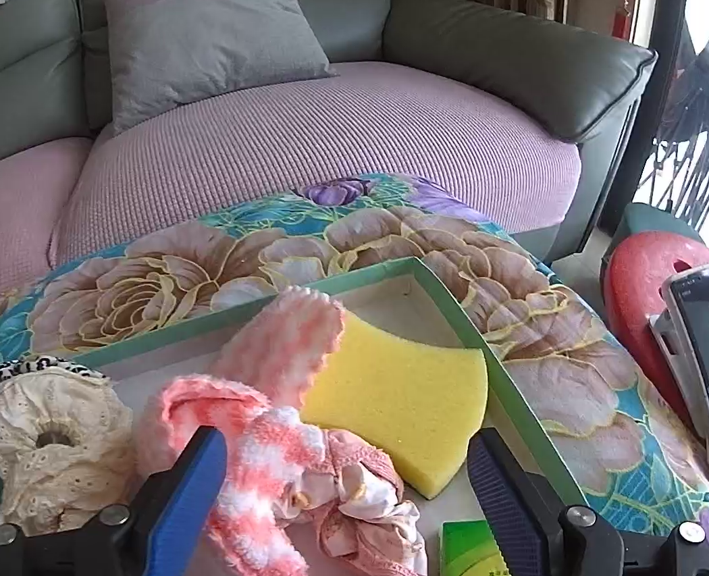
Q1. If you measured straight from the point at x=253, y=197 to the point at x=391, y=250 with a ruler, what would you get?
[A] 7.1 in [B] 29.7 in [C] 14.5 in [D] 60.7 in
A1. A

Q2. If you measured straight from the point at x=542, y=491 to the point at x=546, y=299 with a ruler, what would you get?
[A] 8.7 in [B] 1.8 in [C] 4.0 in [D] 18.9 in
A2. A

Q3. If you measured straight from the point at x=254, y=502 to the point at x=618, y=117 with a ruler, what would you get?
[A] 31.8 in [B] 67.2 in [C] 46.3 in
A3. A

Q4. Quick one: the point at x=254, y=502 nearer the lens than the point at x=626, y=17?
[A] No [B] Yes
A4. B

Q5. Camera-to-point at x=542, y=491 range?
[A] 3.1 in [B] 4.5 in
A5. A

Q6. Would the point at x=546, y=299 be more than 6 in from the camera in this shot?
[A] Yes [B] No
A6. A

